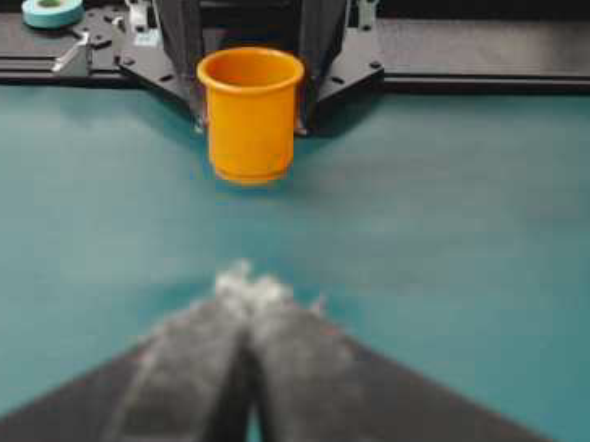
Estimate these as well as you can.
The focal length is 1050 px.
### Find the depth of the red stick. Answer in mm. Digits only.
Not in frame.

### Could you figure out which of the tape roll and pixel [133, 204] is farther away?
tape roll

### How far is pixel [59, 250] from where the picture was taken? Answer in mm. Digits only.
609

